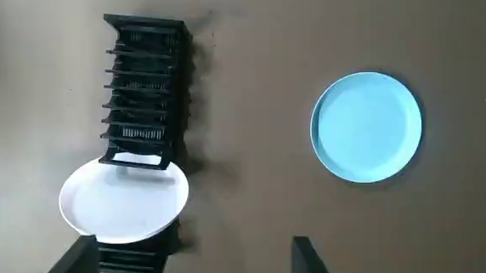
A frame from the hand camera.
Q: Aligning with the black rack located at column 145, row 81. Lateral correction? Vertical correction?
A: left: 10.5 cm; up: 7.9 cm
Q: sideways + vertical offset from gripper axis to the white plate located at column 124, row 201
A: left: 13.0 cm; down: 10.1 cm
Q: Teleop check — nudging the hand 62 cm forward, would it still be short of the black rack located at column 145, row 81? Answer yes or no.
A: no
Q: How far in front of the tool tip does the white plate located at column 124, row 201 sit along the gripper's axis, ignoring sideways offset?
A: approximately 33.2 cm
